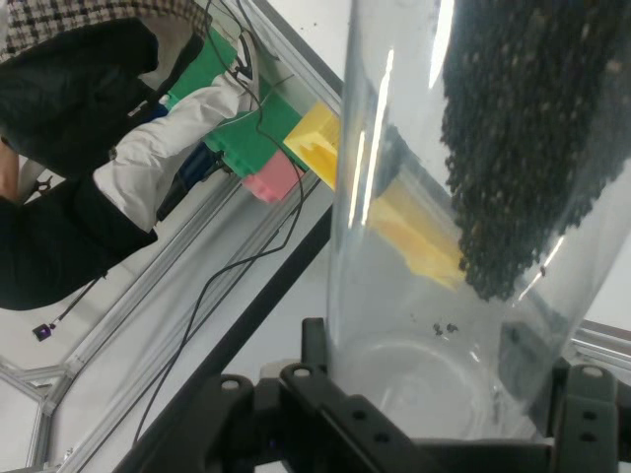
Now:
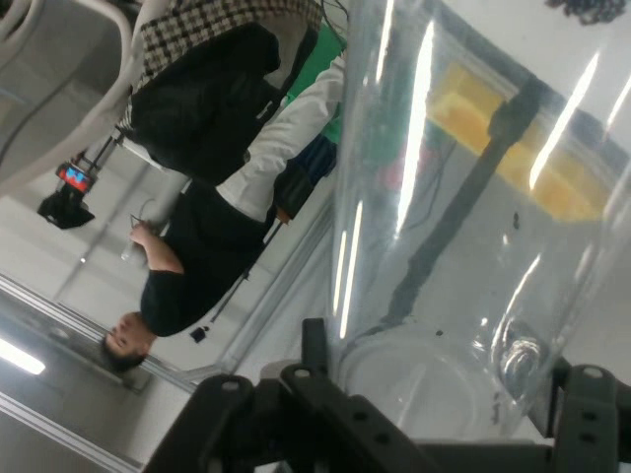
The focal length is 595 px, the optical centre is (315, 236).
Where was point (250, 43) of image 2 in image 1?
[128, 39]
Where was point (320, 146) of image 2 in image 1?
[198, 152]
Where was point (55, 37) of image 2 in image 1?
out of view
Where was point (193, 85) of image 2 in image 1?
[59, 71]
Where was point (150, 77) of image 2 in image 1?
[11, 54]
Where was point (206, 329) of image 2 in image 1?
[52, 327]
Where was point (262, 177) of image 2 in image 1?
[132, 175]
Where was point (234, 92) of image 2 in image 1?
[104, 85]
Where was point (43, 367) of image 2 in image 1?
out of view
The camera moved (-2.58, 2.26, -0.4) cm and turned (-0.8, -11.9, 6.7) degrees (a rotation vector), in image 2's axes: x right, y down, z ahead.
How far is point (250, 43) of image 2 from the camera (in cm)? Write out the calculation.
In image 1: (128, 39)
Lens distortion: small
With the camera's turn undone = (128, 39) rotated by (0.8, 11.9, -6.7) degrees = (236, 54)
Disparity in x = 236 - 250 = -14 px
Pixels from centre = 236 - 315 = -79 px
Depth = (focal length · move right - pixels from centre · move ahead) / disparity = (595 · (-2.58) - (-79) · (-0.4)) / (-14) = (-1535.1 - 31.6) / (-14) = -1566.7 / (-14) = 111.9 cm
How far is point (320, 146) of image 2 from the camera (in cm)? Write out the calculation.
In image 1: (198, 152)
Lens distortion: small
With the camera's turn undone = (198, 152) rotated by (0.8, 11.9, -6.7) degrees = (313, 152)
Disparity in x = 313 - 320 = -7 px, too small to triangulate
Depth by eye ≈ 294.5 cm
